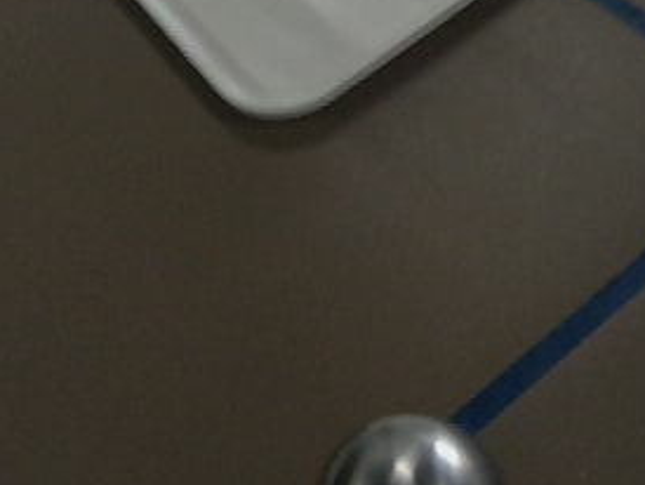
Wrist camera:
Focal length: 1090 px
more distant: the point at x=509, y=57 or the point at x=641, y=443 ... point at x=509, y=57
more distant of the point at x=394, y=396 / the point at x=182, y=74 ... point at x=182, y=74
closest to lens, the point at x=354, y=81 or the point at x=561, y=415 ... point at x=561, y=415
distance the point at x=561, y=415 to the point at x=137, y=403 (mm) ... 151
